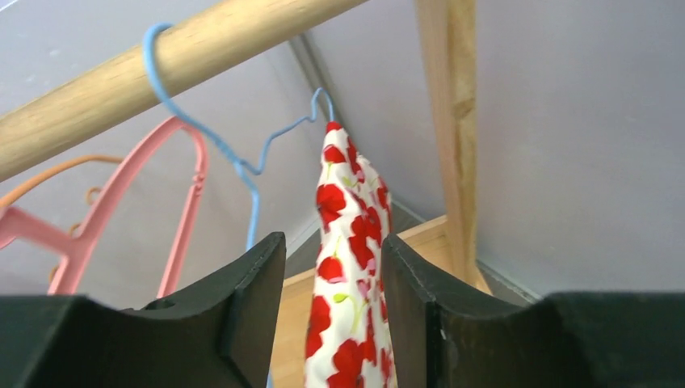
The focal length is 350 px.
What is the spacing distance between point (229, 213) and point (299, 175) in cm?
15.7

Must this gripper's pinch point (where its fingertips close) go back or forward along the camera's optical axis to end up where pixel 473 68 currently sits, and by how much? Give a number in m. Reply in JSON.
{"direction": "forward", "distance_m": 0.054}

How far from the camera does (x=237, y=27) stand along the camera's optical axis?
15.8 cm

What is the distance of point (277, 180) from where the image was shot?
68.4 centimetres

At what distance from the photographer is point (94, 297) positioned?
558 millimetres

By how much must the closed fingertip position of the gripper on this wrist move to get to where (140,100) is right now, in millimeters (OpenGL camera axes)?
(-93, 65, -19)

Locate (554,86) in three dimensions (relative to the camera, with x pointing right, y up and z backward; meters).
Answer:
(0.184, 0.096, -0.295)

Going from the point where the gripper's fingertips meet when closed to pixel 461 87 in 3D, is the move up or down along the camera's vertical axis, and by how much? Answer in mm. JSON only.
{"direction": "up", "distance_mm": 86}

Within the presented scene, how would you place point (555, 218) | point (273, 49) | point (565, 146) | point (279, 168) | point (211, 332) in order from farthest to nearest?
point (279, 168), point (273, 49), point (555, 218), point (565, 146), point (211, 332)

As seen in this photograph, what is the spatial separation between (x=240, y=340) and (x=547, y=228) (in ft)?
1.521

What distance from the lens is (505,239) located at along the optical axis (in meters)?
0.540

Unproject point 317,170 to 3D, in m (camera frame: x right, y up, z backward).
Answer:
(-0.043, 0.059, -0.738)

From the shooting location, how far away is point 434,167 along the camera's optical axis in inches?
21.77

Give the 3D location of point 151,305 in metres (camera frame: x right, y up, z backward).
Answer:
(-0.040, -0.023, -0.074)

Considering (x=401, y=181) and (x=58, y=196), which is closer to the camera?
(x=58, y=196)

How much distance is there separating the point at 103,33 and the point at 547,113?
48.4 cm

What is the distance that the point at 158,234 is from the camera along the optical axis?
0.576 metres

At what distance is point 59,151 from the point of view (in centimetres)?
17.5

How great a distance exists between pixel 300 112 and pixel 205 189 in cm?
21.7

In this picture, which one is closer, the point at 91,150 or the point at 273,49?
the point at 91,150

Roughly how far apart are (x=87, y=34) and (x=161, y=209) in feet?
0.862

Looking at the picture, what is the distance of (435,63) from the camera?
0.219 m

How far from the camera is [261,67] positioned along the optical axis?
549 mm

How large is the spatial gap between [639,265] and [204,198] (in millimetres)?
601

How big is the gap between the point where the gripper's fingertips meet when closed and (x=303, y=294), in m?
0.567

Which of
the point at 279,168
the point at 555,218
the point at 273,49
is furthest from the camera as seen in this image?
the point at 279,168

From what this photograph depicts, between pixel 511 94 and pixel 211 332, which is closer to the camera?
pixel 211 332
